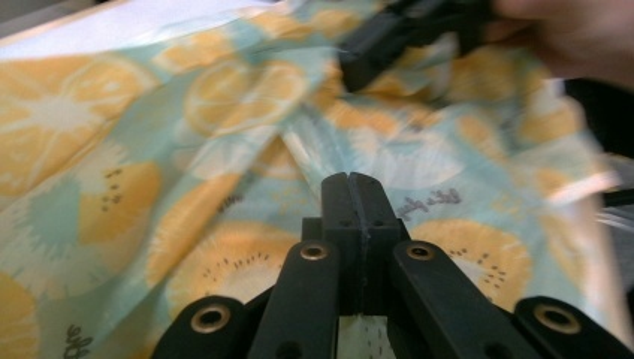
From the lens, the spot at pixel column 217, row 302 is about 6.4 centimetres away.
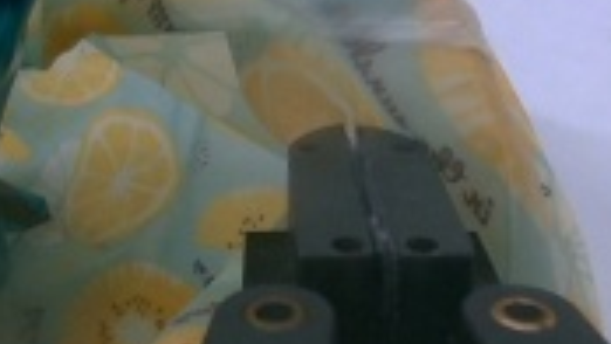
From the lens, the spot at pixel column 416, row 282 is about 8.2 centimetres away.
